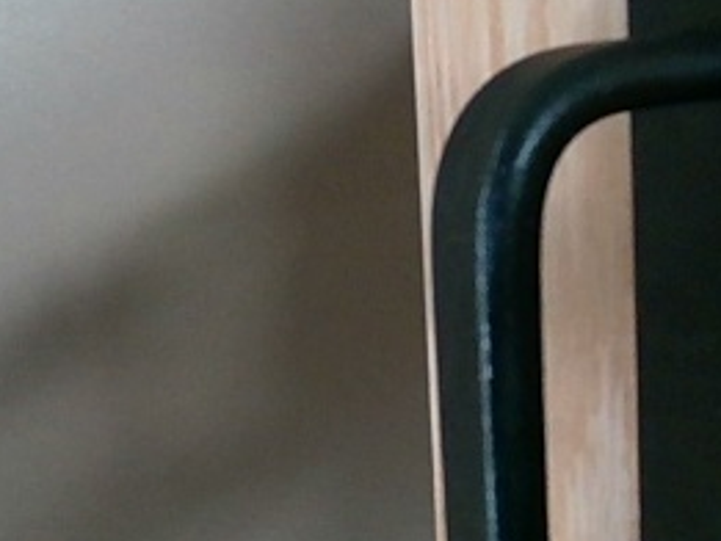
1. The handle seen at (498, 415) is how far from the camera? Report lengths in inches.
4.0
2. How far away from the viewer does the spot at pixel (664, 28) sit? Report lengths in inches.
4.8
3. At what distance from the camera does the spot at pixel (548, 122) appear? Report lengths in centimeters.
10.3
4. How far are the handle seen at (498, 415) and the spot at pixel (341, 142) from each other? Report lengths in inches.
10.1
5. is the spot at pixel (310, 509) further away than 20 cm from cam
yes
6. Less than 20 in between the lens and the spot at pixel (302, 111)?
yes
